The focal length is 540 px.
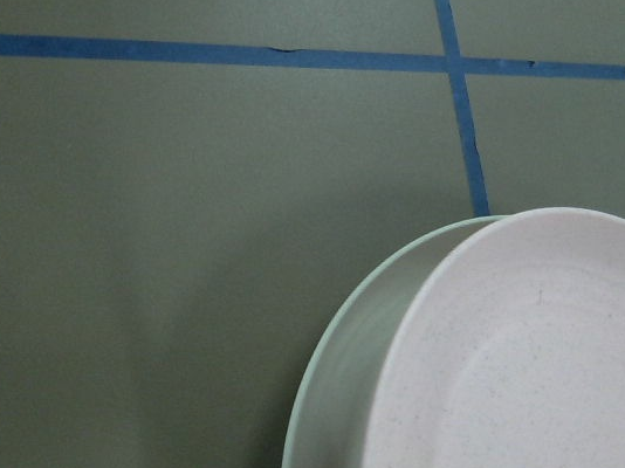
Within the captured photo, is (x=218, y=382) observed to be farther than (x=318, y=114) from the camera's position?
No

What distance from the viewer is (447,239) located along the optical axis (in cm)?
23.1

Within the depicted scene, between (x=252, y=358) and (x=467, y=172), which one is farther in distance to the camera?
(x=467, y=172)

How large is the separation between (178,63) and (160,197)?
0.065 metres

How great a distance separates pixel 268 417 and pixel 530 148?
0.198 meters

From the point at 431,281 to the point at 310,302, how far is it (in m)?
0.071

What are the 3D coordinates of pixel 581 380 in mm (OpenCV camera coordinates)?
(111, 61, 224)

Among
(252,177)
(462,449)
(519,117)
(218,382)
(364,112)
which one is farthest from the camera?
(519,117)

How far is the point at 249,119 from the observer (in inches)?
9.90

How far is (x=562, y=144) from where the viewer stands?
304 mm

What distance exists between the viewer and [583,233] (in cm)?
21.3

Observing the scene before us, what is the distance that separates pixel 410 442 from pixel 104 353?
12.0cm

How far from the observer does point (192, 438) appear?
21.8 cm

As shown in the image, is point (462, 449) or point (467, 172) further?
point (467, 172)

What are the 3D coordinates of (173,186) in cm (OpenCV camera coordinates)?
(-6.0, -2.0, 23.5)

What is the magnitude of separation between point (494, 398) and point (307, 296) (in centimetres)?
8.7

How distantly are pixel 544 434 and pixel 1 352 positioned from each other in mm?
211

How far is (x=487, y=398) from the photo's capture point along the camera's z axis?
21.0 cm

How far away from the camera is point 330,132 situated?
262mm

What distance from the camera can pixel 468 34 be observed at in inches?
11.82

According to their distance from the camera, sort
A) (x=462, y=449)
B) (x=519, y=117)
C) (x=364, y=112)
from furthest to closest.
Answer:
(x=519, y=117) > (x=364, y=112) > (x=462, y=449)

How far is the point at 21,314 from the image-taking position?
0.683 ft

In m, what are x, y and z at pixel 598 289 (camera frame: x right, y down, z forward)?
(0.120, 0.023, 0.227)
